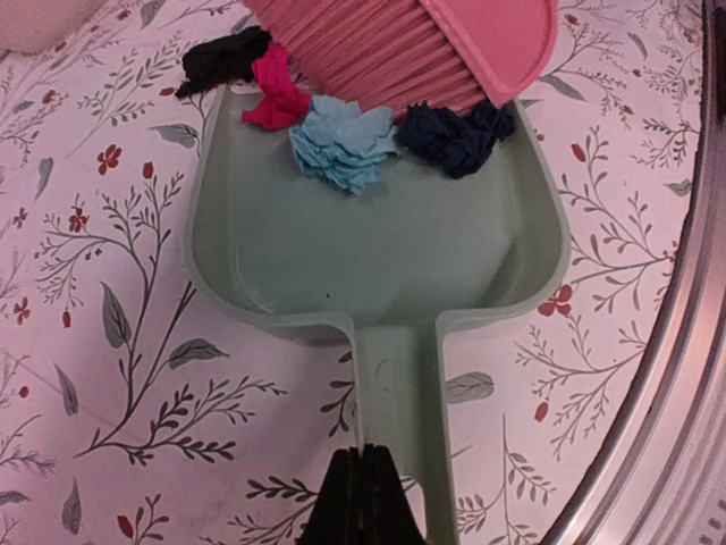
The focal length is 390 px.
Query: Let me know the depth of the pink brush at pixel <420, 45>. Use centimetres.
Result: 14.1 centimetres
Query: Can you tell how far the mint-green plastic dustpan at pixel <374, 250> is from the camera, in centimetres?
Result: 15.4 centimetres
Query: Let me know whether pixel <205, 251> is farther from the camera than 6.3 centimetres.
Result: Yes
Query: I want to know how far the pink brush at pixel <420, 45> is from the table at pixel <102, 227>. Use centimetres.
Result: 16.7 centimetres
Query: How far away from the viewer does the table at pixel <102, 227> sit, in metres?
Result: 0.159 metres
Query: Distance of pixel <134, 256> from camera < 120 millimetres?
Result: No
